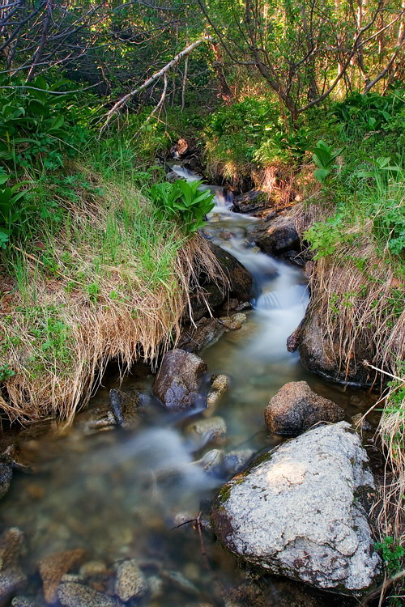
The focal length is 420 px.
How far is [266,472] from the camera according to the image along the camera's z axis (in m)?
2.34

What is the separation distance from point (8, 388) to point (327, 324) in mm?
2476

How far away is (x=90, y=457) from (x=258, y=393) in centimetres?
138

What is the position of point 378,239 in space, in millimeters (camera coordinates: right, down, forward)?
(1373, -496, 3252)

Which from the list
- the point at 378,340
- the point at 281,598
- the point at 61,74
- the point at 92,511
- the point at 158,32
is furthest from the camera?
the point at 158,32

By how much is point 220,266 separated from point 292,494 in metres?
2.60

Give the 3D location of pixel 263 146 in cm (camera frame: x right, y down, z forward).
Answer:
(88, -228, 603)

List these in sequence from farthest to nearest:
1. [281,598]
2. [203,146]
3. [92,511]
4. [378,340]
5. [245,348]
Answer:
[203,146]
[245,348]
[378,340]
[92,511]
[281,598]

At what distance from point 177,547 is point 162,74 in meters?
5.56

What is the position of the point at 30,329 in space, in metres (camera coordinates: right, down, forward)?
(-1.29, 0.20, 3.12)

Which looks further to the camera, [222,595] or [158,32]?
[158,32]

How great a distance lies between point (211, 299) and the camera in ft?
13.8

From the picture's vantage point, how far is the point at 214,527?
2293mm

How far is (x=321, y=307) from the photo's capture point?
353 centimetres

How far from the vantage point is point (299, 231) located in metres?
4.88

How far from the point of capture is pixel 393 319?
9.97ft

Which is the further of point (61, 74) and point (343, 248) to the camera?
point (61, 74)

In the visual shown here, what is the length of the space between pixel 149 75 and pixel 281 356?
4.71 m

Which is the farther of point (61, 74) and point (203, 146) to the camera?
point (203, 146)

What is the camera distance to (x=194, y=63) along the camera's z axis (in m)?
9.10

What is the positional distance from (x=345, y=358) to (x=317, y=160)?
2301 millimetres

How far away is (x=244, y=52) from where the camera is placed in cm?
588

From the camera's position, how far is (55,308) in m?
3.24
